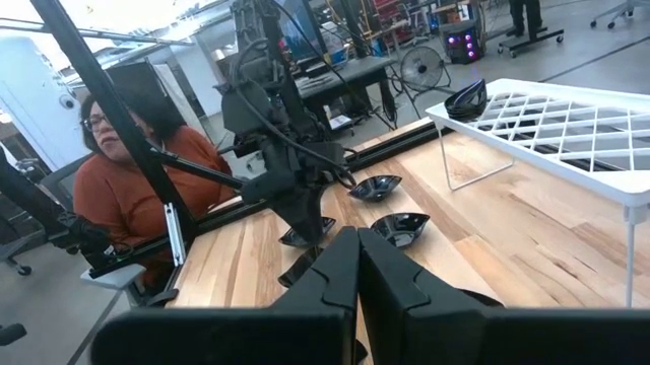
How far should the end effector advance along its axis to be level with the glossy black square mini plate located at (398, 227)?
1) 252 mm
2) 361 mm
2)
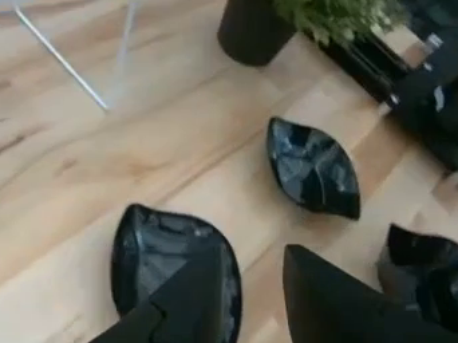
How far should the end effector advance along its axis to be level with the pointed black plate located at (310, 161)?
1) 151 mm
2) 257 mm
2)
